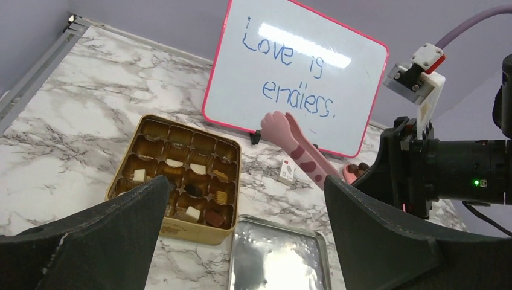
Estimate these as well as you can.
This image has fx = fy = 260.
the gold tin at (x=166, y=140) distance along gripper axis - 8.1 inches
the gold tin sideways distance from gripper - 5.6 inches left
the silver tray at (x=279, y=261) along-axis offset from the gripper tips - 2.2 inches
the silver tray lateral offset from jaws - 1.7 inches right
